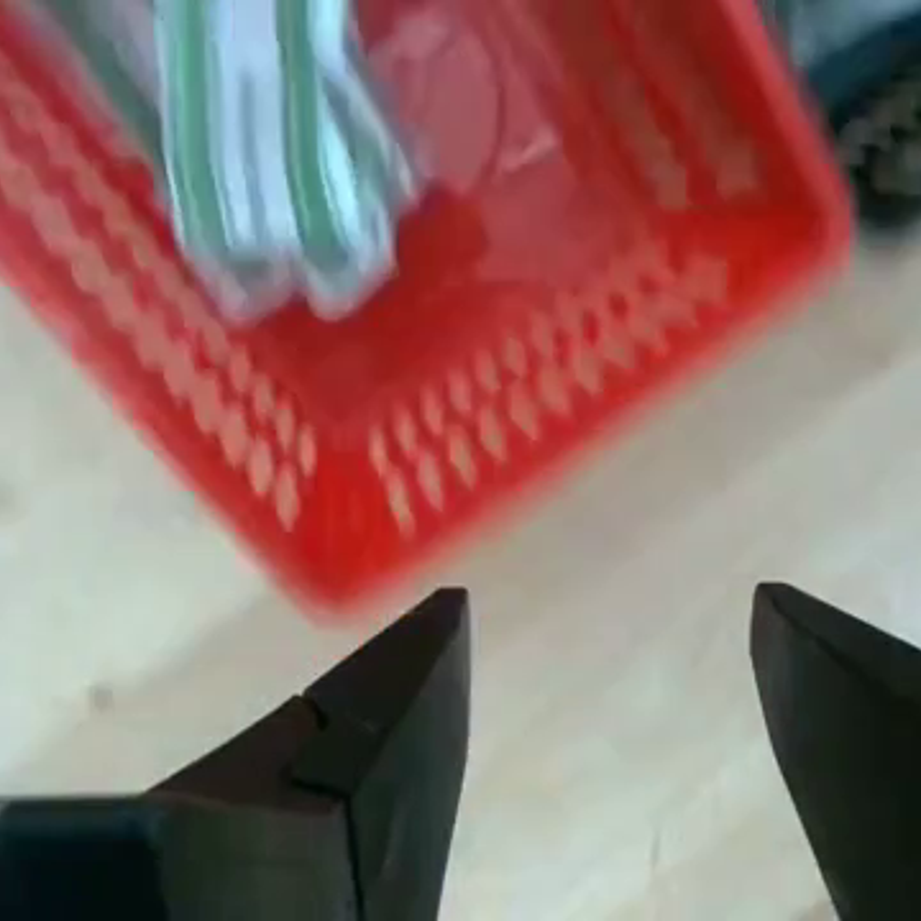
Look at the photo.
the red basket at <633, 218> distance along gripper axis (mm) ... 92
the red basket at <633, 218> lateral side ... right
